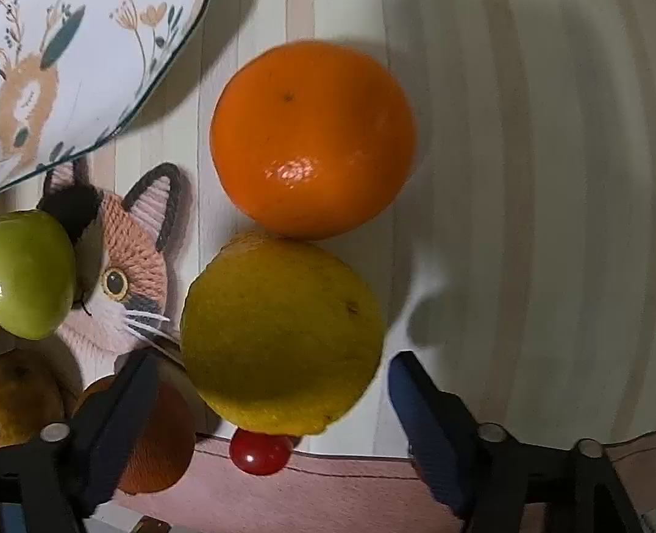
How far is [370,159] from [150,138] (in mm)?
105

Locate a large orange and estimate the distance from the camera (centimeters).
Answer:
(311, 136), 9.3 centimeters

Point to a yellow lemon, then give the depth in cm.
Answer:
(281, 331), 9.5 cm

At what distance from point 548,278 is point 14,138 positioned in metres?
0.27

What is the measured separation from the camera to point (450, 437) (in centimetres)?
7.6

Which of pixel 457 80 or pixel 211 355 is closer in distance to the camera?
pixel 211 355

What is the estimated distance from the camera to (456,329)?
0.468 feet

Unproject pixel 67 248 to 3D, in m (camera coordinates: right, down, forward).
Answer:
(-0.116, -0.008, 0.140)

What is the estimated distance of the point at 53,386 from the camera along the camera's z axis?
15.8 cm

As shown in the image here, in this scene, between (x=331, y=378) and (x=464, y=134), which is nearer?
(x=331, y=378)

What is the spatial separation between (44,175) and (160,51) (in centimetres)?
9.6

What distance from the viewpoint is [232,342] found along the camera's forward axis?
9.6cm

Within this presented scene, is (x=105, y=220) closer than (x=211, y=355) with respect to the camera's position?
No

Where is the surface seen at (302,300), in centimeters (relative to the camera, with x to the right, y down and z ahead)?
(-0.6, 0.9, 9.7)

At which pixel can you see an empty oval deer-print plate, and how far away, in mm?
(61, 45), 136 mm

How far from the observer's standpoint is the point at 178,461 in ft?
0.43

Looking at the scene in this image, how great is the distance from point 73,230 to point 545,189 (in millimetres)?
216

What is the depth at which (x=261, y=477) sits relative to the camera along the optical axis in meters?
0.16

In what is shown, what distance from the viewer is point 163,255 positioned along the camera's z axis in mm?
153

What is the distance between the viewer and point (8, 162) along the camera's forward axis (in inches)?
5.57

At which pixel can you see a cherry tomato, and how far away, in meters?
(260, 450), 0.139 meters
